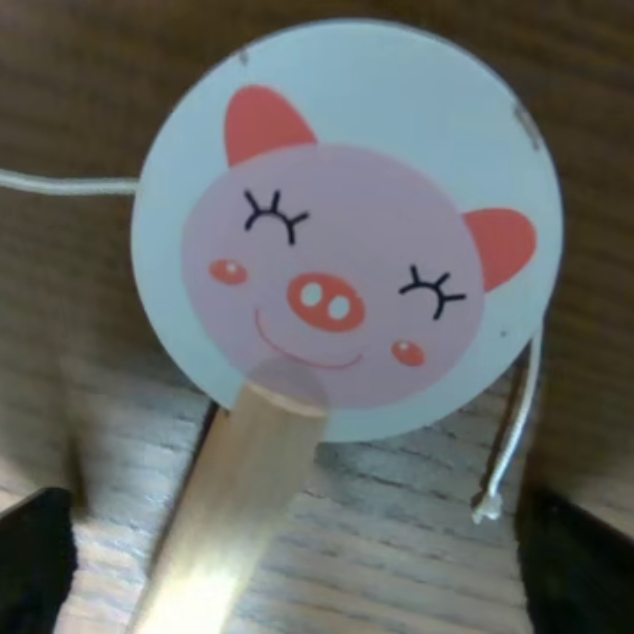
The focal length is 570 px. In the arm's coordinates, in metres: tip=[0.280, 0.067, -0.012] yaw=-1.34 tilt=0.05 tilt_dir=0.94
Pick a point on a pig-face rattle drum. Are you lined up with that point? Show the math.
Pig-face rattle drum: pixel (347, 231)
Going straight down, the gripper lands at: (284, 510)
Offset right in the picture ~ 0.007 m
Offset up in the picture ~ 0.053 m
Picture right, in the arm's axes = (cos(yaw), sin(yaw)) = (cos(-1.34), sin(-1.34)) = (0.229, -0.973)
Picture up, in the arm's axes = (-sin(yaw), cos(yaw)) = (0.973, 0.229)
Move = offset right * picture right + offset up * picture up = 0.007 * (0.229, -0.973) + 0.053 * (0.973, 0.229) = (0.053, 0.005) m
Target = tip + move = (0.280, 0.067) + (0.053, 0.005) = (0.333, 0.072) m
Length of the move = sqrt(0.053**2 + 0.005**2) = 0.053 m
Lined up (within 0.02 m)? 0.053 >= 0.02, so no
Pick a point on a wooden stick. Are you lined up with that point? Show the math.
Wooden stick: pixel (236, 513)
Going straight down, the gripper lands at: (284, 510)
Offset right in the picture ~ -0.006 m
Offset up in the picture ~ 0.013 m
Picture right, in the arm's axes = (cos(yaw), sin(yaw)) = (cos(-1.34), sin(-1.34)) = (0.229, -0.973)
Picture up, in the arm's axes = (-sin(yaw), cos(yaw)) = (0.973, 0.229)
Move = offset right * picture right + offset up * picture up = -0.006 * (0.229, -0.973) + 0.013 * (0.973, 0.229) = (0.011, 0.009) m
Target = tip + move = (0.280, 0.067) + (0.011, 0.009) = (0.291, 0.076) m
Length of the move = sqrt(0.011**2 + 0.009**2) = 0.014 m
Lined up (within 0.02 m)? 0.014 < 0.02, so yes
